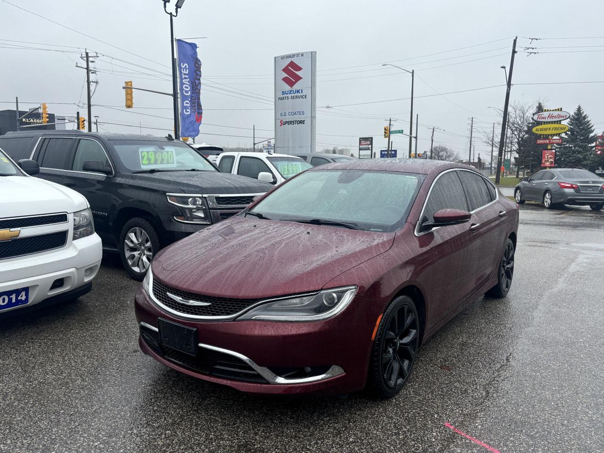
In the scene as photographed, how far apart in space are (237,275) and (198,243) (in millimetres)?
791

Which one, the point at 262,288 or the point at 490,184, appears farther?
the point at 490,184

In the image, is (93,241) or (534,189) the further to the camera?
(534,189)

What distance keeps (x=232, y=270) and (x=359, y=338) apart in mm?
831

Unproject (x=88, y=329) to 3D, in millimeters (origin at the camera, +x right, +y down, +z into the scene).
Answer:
(-1898, 916, 4211)

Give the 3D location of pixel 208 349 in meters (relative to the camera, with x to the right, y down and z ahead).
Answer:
(-0.52, 0.68, 2.61)

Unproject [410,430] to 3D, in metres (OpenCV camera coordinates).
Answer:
(0.62, 1.17, 2.72)

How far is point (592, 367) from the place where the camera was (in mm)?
3623

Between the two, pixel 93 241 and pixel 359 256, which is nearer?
pixel 359 256

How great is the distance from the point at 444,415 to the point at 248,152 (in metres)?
7.92

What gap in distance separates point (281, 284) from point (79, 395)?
1.58 meters

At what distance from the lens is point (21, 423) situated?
2.71 m

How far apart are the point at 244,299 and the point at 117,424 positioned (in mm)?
1052

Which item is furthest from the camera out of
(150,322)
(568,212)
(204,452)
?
(568,212)

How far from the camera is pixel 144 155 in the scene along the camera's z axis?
6.66m

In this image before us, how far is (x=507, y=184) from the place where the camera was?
4438 cm

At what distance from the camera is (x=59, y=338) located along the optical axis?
3.99 m

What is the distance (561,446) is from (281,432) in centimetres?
152

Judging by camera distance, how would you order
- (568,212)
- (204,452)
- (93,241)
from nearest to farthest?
(204,452), (93,241), (568,212)

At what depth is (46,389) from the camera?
3.12m

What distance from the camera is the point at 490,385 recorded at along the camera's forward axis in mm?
3291

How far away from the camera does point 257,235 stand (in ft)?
11.1

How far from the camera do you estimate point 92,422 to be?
2732mm
